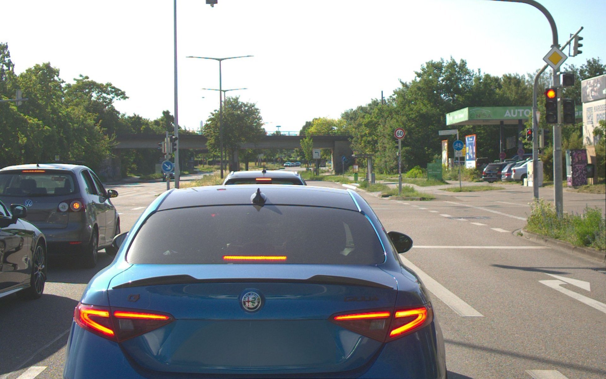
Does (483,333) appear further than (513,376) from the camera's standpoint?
Yes

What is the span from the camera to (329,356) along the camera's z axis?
4644mm

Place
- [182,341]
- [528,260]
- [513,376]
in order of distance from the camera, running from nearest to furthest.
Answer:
[182,341], [513,376], [528,260]

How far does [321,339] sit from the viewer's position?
4.64 metres

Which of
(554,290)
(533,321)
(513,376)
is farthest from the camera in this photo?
(554,290)

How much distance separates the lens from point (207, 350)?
4655 mm

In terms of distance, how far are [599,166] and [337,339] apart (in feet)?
173

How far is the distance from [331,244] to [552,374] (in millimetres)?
3626

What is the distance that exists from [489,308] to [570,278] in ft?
13.4

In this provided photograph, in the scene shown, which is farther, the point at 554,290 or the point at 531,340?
the point at 554,290

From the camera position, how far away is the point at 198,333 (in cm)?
459

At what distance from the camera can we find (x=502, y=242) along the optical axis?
22493 mm

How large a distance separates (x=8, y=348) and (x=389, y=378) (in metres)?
5.31

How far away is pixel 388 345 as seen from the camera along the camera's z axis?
4.52m

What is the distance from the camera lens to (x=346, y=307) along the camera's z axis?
4.59m

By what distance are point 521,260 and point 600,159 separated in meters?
39.6

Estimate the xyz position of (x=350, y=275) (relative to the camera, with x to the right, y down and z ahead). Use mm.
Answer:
(228, 410, 4943)

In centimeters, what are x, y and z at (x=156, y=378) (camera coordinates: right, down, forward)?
(-61, 81, 460)

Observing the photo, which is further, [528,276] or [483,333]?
[528,276]

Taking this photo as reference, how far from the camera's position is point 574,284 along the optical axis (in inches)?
581

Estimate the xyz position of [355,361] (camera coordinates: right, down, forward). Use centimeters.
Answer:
(23, 74, 459)

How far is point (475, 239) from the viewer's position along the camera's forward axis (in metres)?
23.5

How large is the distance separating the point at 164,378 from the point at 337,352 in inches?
29.3
